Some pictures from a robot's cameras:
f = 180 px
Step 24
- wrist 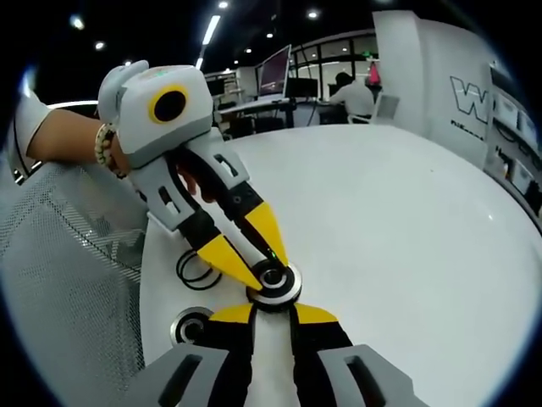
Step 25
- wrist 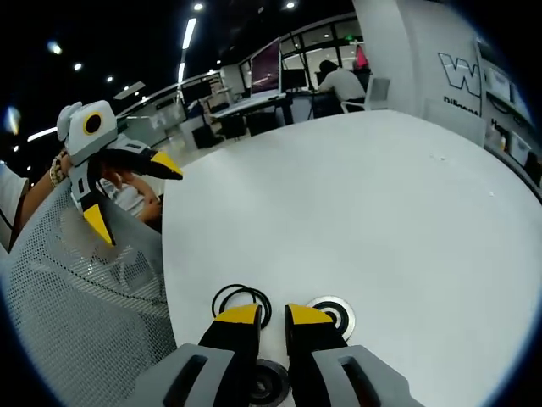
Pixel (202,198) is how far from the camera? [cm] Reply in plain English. Judging by eye, pixel (202,198) is 29.8 centimeters from the camera.
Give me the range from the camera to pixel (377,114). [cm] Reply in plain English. In this image, the depth of pixel (377,114) is roughly 59.8 centimeters.
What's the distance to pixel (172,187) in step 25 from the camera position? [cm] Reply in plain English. From where the picture was taken, pixel (172,187) in step 25 is about 37.3 centimeters away.
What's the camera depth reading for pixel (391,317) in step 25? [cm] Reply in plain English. In camera coordinates, pixel (391,317) in step 25 has a depth of 10.9 centimeters.
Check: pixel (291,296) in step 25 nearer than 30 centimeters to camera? yes
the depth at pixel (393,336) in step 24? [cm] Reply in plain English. The distance from the camera to pixel (393,336) in step 24 is 9.1 centimeters.
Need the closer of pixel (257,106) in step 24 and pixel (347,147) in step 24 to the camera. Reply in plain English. Measured from the camera, the closer of pixel (257,106) in step 24 and pixel (347,147) in step 24 is pixel (347,147) in step 24.
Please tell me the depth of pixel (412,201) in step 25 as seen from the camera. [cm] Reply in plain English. The range from the camera to pixel (412,201) in step 25 is 20.2 centimeters.
